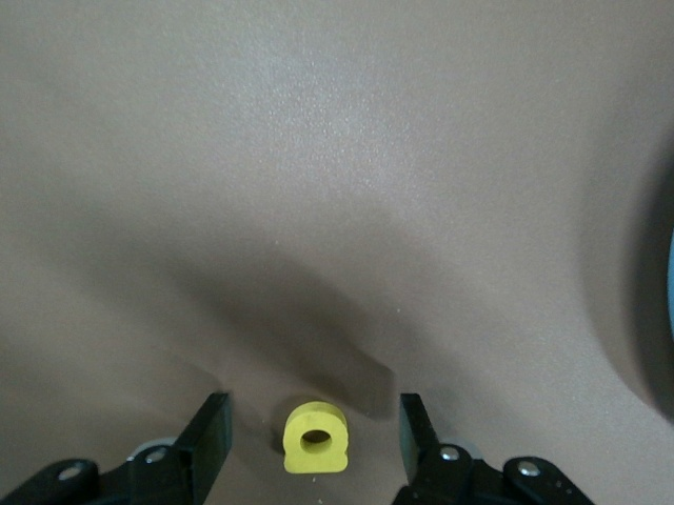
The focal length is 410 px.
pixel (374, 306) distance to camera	6.1 inches
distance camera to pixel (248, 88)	5.6 inches
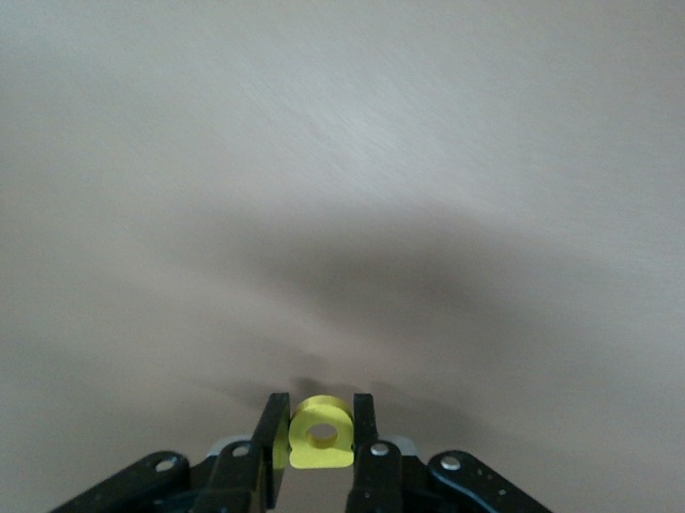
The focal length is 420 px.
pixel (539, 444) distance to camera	7.0 inches
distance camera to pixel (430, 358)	6.9 inches
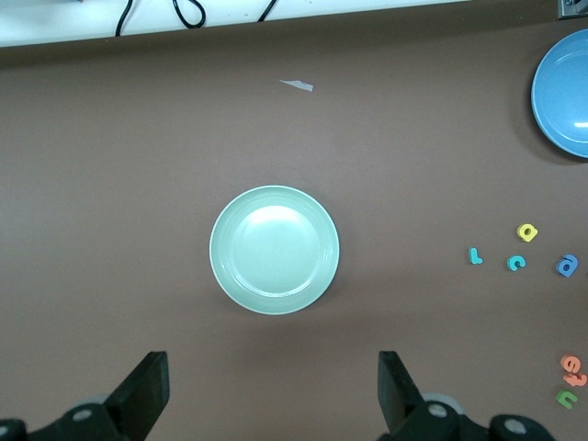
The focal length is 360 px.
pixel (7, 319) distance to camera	22.8 inches
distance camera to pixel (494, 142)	22.1 inches
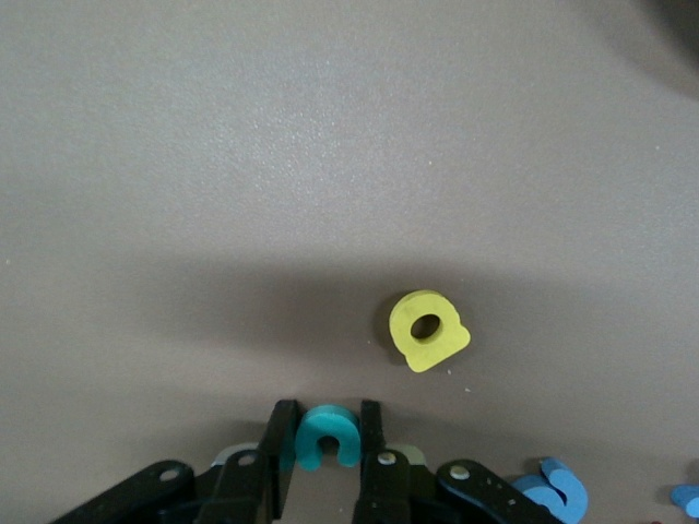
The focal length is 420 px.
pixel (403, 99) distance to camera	5.8 inches
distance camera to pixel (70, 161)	5.7 inches
